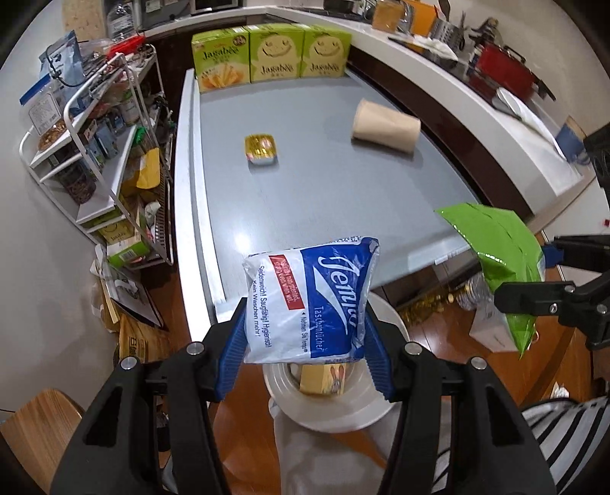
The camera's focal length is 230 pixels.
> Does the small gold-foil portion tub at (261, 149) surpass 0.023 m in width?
Yes
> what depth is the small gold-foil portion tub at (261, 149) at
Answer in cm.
Its depth is about 24.8 cm.
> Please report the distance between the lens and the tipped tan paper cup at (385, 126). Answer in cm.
The tipped tan paper cup at (385, 126) sits about 25.9 cm away.
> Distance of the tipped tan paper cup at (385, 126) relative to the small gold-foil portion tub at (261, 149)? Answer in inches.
6.3 in or so.
